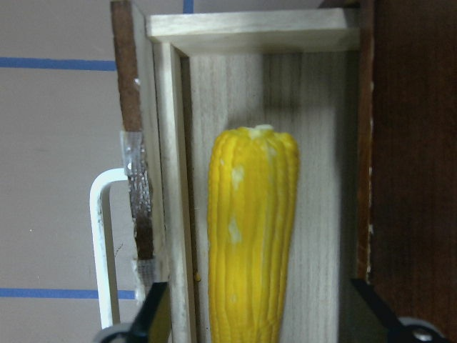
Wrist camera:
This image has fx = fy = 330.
How far should I advance the hand so its fingertips are level with the corn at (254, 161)? Use centimetres. Digits only.
2.4
camera image wise should i go up or down to be aiming at the corn
up
